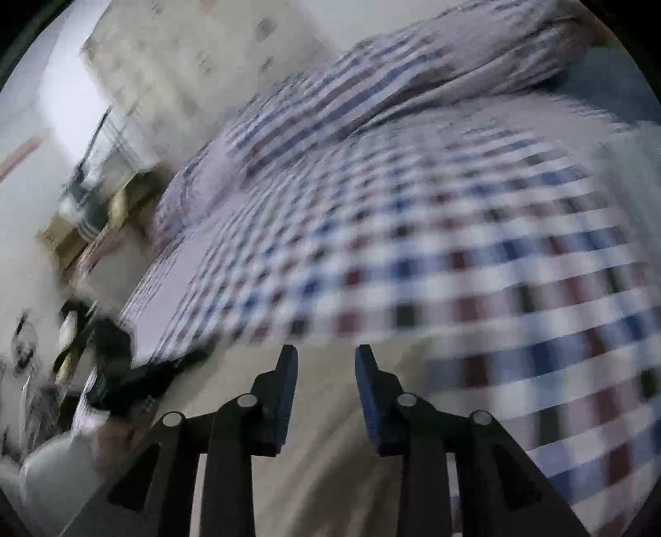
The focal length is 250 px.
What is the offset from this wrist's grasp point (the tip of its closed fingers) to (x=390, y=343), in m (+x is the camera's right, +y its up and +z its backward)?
(0.045, -0.005, -0.049)

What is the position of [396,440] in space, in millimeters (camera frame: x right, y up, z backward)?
(22, -48, -66)

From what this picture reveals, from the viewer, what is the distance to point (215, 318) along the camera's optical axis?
0.34 m

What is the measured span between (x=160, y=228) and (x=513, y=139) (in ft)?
3.57

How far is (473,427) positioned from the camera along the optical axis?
0.06m

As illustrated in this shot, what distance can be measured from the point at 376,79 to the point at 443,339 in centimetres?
57.9

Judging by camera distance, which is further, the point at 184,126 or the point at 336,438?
the point at 184,126

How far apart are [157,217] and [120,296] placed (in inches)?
21.40

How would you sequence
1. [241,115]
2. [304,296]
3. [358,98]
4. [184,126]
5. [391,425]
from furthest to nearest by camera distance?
[184,126] → [241,115] → [358,98] → [304,296] → [391,425]

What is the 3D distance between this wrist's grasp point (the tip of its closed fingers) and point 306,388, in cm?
7.0

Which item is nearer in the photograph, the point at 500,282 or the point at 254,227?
the point at 500,282

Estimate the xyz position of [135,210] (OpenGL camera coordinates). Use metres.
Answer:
(-1.088, 0.434, -1.110)

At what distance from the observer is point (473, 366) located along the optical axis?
140 mm

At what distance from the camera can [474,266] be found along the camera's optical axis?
0.598 ft

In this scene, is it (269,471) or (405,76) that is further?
(405,76)

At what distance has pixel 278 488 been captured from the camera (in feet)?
0.44

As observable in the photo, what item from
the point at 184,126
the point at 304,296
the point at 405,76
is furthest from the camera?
the point at 184,126

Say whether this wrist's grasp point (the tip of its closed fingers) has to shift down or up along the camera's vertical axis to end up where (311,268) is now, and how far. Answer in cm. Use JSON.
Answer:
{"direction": "up", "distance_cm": 5.6}

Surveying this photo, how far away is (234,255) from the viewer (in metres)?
0.44

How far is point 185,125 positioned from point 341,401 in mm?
1477

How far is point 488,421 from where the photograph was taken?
0.06 m

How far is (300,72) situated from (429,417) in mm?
1031

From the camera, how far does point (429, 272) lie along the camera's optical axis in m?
0.20

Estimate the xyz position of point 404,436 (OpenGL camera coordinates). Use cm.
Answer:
(2.4, -4.7, -6.7)

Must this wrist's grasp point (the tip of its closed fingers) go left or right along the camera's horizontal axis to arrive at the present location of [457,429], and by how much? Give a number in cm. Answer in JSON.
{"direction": "right", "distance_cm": 4.3}

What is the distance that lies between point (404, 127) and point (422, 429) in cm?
54.3

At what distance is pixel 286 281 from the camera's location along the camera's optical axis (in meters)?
0.30
